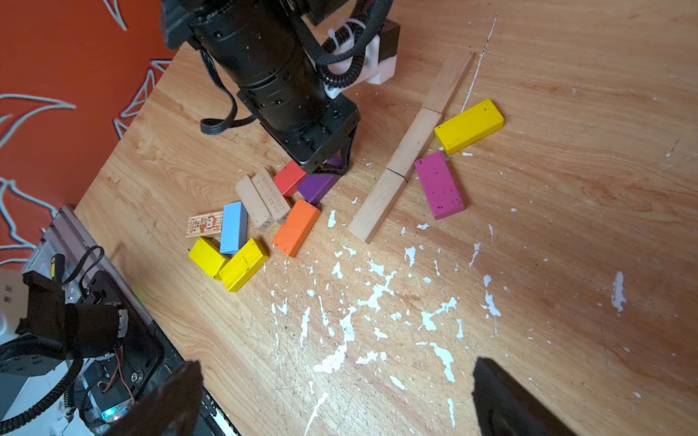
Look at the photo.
1. Report the point-to-point distance between the surface at (615, 225) and the purple block located at (316, 185). Reply in plain English.
The surface at (615, 225) and the purple block located at (316, 185) are 10.9 in apart.
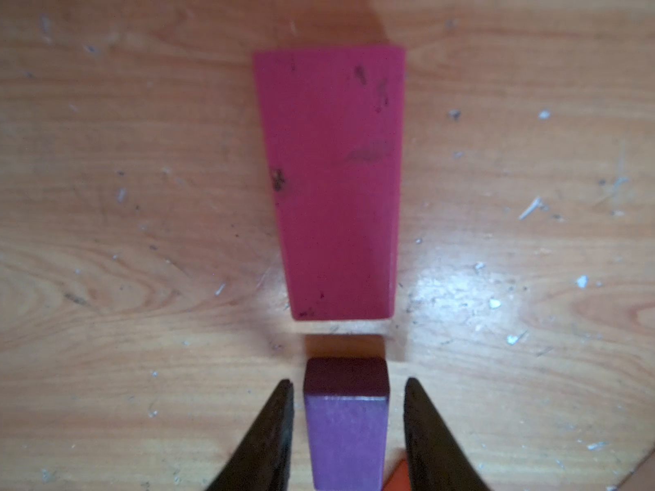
2. Report the point-to-point distance between the purple block located at (346, 434) and the surface at (128, 369). Reply in plain English.
The purple block located at (346, 434) and the surface at (128, 369) are 3.4 in apart.
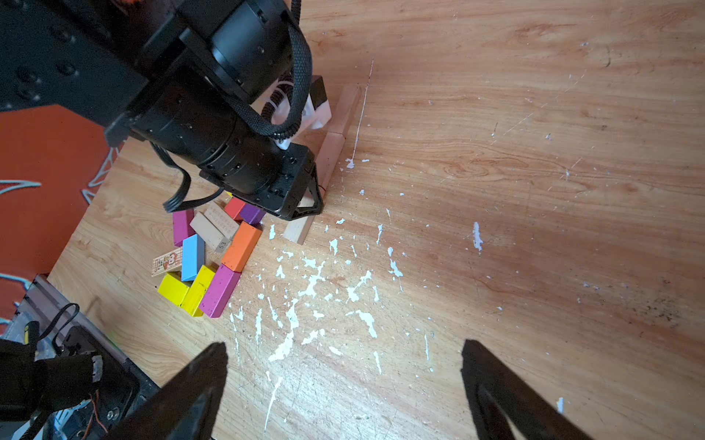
3. Report the point-to-point distance between the orange block located at (242, 245) and the surface at (527, 152). Reply in plain English.
The orange block located at (242, 245) and the surface at (527, 152) are 14.2 in apart.
